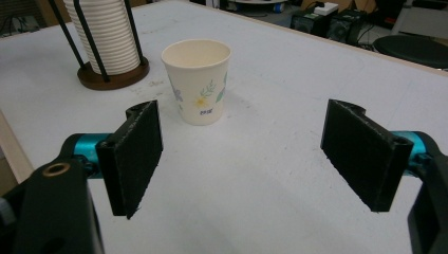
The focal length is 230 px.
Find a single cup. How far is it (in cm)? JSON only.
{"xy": [196, 79], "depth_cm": 22.8}
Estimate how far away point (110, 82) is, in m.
0.33
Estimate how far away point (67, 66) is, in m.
0.39
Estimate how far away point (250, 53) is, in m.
0.42
